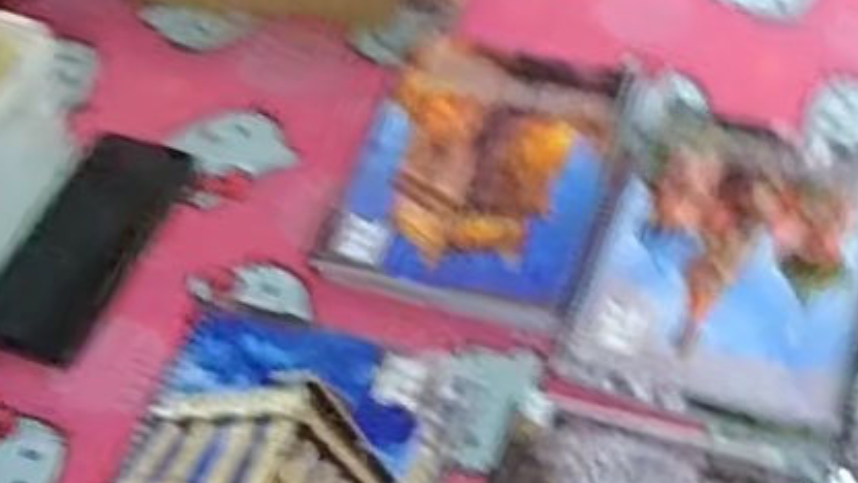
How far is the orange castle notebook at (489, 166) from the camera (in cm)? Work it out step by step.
Endpoints: (358, 151), (606, 214)
Actual size ≈ 15.8 cm
Size in the image = √((606 − 358)² + (214 − 151)²) = 256 px
Focal length ≈ 1160 px
Depth = focal length × actual size ÷ size in the image = 1160 × 15.8 ÷ 256 = 71.6 cm
